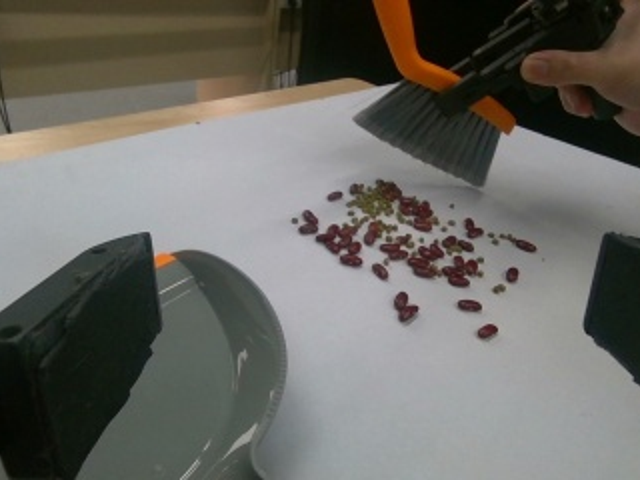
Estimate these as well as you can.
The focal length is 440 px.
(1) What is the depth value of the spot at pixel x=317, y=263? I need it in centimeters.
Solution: 30.0cm
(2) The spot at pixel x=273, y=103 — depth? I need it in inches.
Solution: 23.9in
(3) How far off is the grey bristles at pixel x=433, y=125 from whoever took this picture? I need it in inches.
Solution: 15.2in
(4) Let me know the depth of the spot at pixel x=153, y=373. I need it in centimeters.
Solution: 21.0cm
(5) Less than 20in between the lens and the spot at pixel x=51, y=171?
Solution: yep
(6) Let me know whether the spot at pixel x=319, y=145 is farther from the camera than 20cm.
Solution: yep
